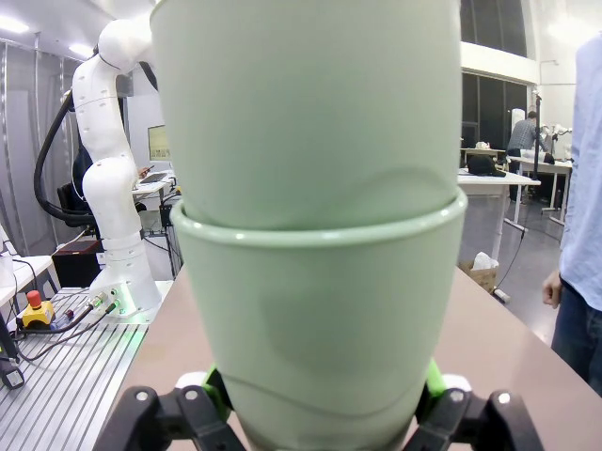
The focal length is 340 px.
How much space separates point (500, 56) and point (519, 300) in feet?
17.197

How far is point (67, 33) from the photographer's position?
115.37 inches

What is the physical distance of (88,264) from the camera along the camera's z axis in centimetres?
215.8

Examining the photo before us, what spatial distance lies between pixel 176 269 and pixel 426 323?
264.5 centimetres

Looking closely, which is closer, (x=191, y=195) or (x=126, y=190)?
(x=191, y=195)

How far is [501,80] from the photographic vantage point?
503.2 cm

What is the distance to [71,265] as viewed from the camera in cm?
212.9

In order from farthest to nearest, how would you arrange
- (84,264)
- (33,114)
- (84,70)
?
(33,114) → (84,264) → (84,70)

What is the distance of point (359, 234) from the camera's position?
6.0cm

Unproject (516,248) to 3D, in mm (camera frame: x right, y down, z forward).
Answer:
(2290, 110, 3081)

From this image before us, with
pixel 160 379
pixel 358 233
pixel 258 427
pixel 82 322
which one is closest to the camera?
pixel 358 233

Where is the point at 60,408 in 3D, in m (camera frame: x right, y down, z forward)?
(-0.457, 0.322, 0.461)

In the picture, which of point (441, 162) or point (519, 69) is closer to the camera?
point (441, 162)

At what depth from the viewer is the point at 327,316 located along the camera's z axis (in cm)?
6.6

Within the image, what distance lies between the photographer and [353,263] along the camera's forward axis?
6.1cm

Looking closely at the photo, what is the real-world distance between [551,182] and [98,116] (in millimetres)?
5736

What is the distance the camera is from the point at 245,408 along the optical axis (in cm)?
8.9

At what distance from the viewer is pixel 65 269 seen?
213.0cm

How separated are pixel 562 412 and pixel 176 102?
45.4 cm

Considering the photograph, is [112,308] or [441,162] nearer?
[441,162]

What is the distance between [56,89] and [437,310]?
493.5 cm

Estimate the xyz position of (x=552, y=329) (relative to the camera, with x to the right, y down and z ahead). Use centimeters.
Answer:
(165.9, 60.4, 173.4)

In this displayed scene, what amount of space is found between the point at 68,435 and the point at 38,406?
0.121 meters
